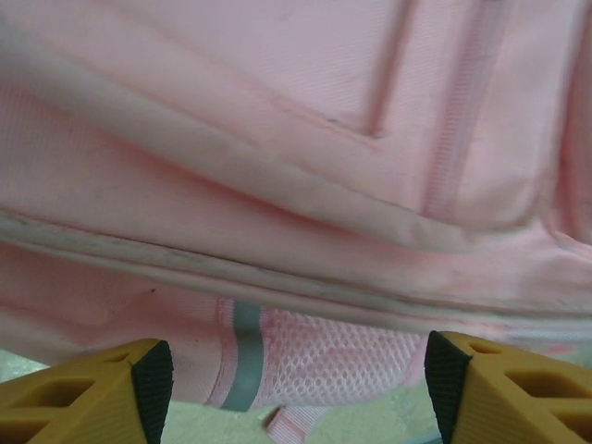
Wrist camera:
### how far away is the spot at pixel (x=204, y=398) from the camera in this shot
10.9 centimeters

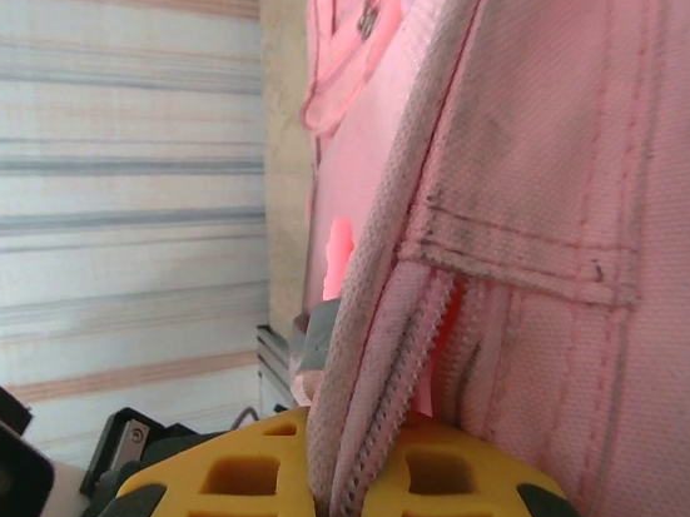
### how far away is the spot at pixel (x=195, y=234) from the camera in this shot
71.2 centimeters

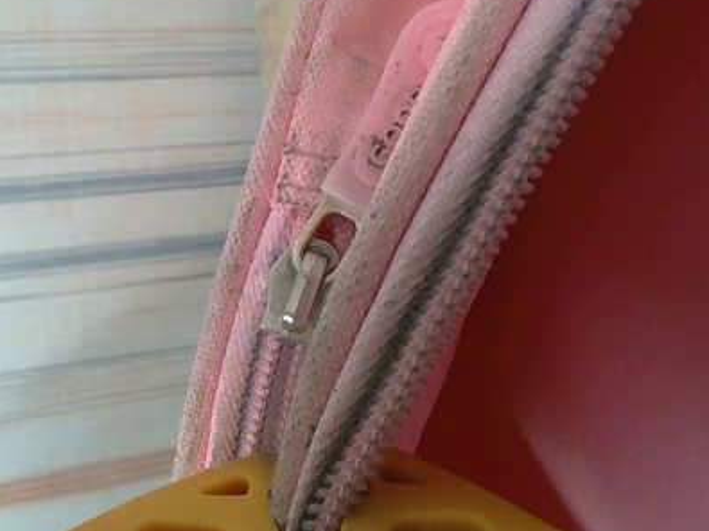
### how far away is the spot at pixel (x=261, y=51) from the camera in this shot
67.2 centimeters

